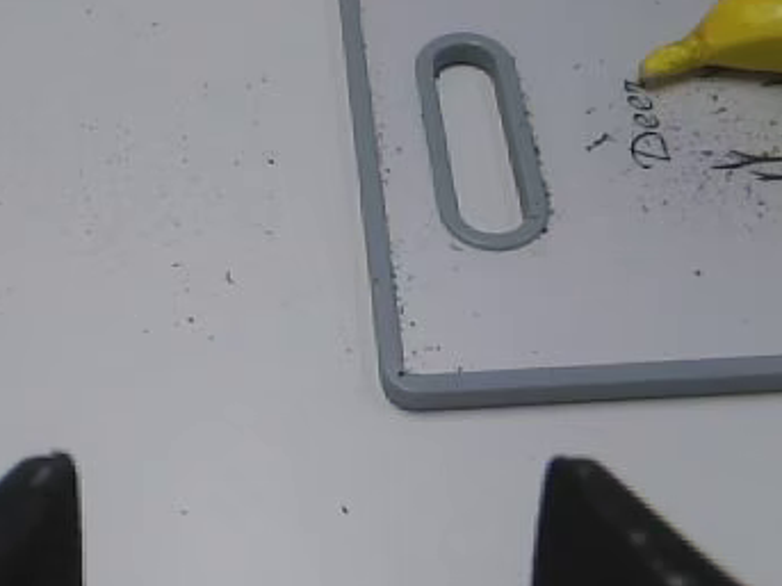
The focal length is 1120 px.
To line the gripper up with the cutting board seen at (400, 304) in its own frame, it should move 3.6 cm right and 8.4 cm down.
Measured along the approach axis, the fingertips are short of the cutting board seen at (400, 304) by 25.8 cm.
